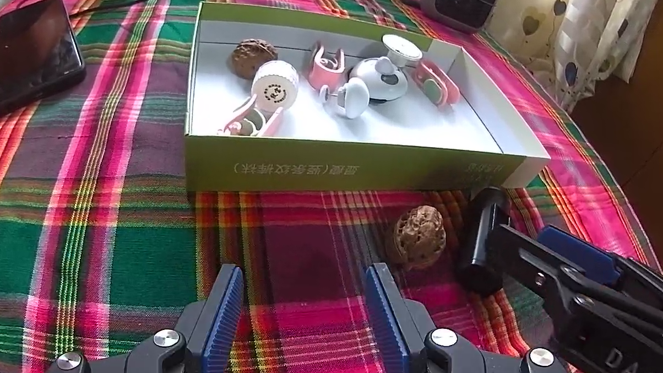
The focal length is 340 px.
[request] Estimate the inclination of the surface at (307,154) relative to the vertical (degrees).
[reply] 2
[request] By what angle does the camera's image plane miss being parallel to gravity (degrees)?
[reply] 47
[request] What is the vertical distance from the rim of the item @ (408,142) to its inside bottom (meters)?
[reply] 0.036
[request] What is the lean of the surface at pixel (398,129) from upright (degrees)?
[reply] 89
